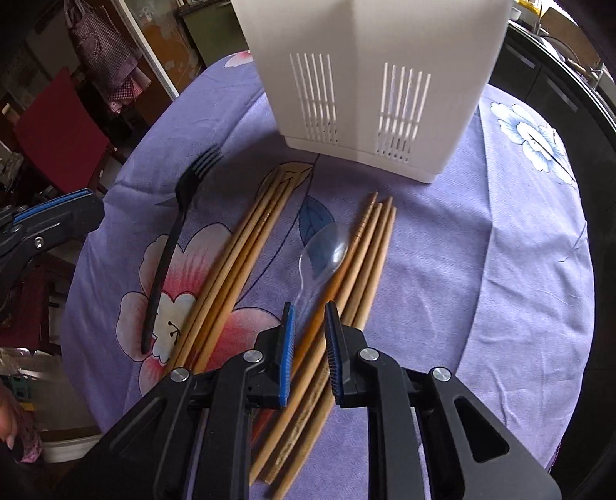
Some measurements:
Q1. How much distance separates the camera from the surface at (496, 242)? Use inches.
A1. 5.5 in

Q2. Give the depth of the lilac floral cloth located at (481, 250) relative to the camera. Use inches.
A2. 5.6 in

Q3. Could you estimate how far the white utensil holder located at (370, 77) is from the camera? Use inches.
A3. 3.9 in

